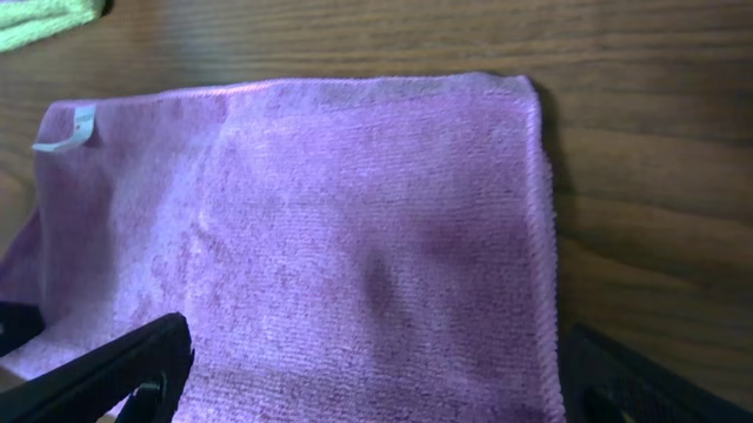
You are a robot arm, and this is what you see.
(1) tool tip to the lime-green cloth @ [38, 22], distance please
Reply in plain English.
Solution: The Euclidean distance from the gripper fingertips to the lime-green cloth @ [38, 22] is 355mm.
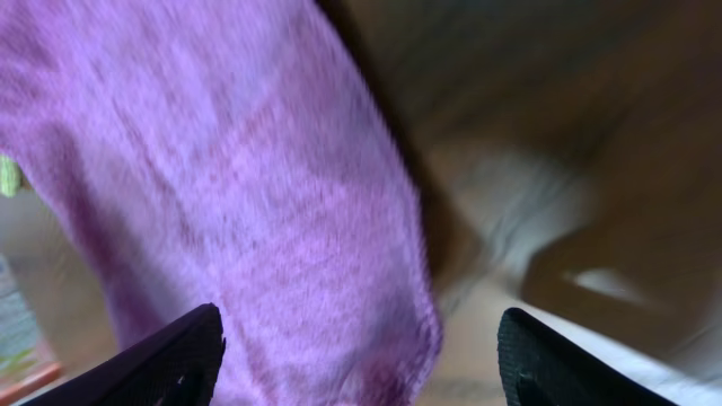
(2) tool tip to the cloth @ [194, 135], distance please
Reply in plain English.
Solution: The Euclidean distance from the gripper fingertips to the cloth @ [194, 135] is 122mm.
